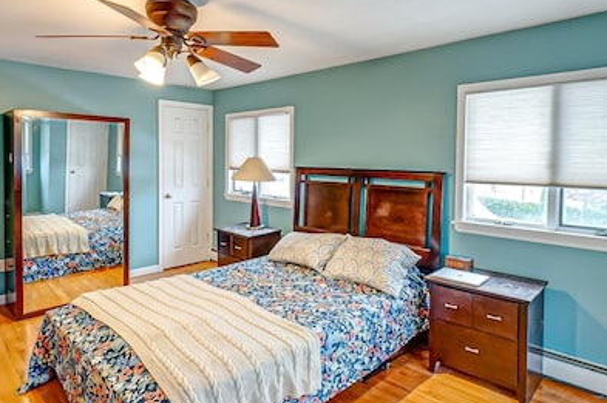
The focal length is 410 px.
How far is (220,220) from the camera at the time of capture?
555 centimetres

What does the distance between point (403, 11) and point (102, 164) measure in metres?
3.31

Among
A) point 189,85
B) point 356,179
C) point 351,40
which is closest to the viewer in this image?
point 351,40

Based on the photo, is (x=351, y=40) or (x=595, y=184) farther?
(x=351, y=40)

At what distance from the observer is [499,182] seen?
2880 mm

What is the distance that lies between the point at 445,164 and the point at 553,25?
3.92 feet

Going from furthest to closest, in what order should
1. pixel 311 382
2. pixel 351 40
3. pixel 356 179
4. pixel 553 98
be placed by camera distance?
1. pixel 356 179
2. pixel 351 40
3. pixel 553 98
4. pixel 311 382

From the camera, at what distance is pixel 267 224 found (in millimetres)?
4835

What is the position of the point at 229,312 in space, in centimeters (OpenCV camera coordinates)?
(-42, 63, 240)

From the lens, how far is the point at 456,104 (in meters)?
3.07

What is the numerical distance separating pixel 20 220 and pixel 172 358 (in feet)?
9.00

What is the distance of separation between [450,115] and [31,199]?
3726mm

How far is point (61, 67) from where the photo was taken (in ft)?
13.6

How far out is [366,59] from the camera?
143 inches

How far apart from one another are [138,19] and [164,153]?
323 cm

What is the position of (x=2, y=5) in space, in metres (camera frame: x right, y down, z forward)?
(-1.81, -1.19, 2.44)

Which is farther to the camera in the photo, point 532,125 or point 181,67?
point 181,67

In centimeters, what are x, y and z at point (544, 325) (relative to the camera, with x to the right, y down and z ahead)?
(165, 83, 276)

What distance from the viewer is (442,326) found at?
278 centimetres

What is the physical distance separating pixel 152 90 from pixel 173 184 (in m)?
1.18

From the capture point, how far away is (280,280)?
3094 mm

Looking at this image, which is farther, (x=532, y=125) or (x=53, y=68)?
(x=53, y=68)

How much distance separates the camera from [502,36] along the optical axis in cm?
279
